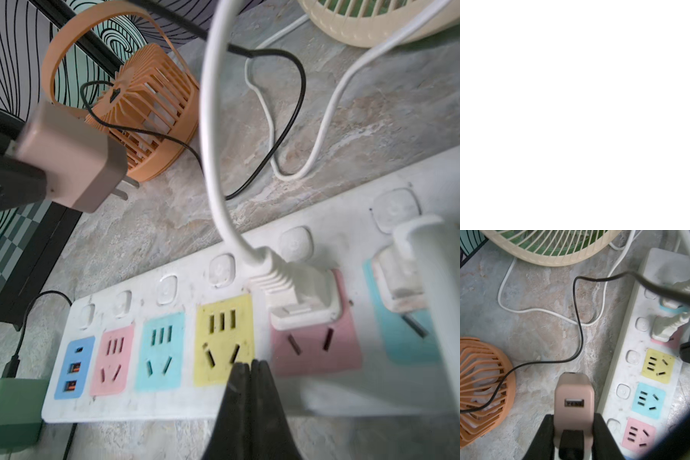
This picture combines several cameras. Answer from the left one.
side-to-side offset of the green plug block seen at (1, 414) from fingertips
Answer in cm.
For the fingers to line up with the green plug block seen at (1, 414), the hand should shift 19.6 centimeters to the left.
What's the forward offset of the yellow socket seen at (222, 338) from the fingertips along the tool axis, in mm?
The forward offset of the yellow socket seen at (222, 338) from the gripper's fingertips along the tool axis is 26 millimeters.
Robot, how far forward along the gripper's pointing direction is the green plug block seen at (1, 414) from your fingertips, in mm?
In the gripper's forward direction, the gap from the tips to the green plug block seen at (1, 414) measures 58 millimeters.
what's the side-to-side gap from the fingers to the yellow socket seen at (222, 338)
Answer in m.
Measured sideways from the fingers, the position of the yellow socket seen at (222, 338) is 0.011 meters to the left.
